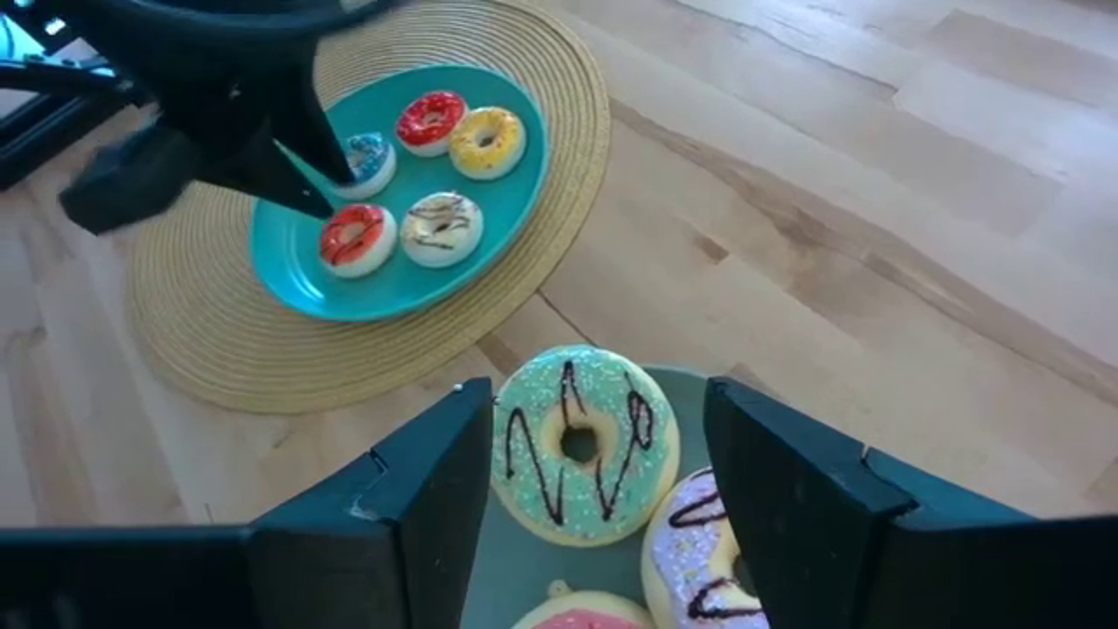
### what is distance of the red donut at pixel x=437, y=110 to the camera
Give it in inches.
Looks like 15.1 in.

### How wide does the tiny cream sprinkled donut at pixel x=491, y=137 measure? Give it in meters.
Best guess: 0.047 m.

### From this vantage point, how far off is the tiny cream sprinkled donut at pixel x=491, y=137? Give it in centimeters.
Roughly 35.7 cm.

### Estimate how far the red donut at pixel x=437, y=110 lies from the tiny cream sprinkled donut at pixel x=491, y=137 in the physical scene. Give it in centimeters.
My estimate is 5.4 cm.

